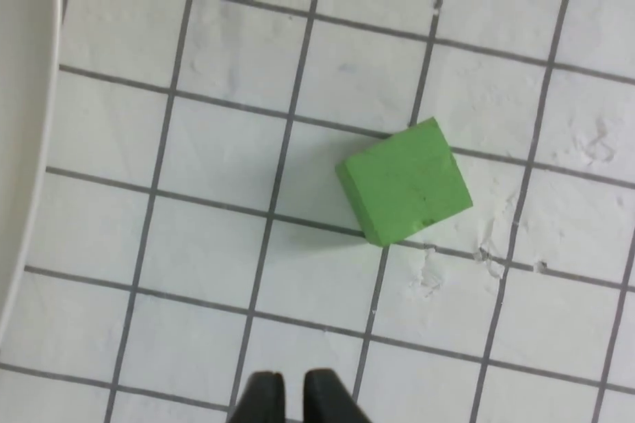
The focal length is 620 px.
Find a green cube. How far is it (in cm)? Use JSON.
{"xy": [403, 183], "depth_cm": 21.4}
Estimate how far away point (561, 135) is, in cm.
24.8
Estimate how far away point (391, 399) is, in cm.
25.1
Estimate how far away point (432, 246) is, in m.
0.249
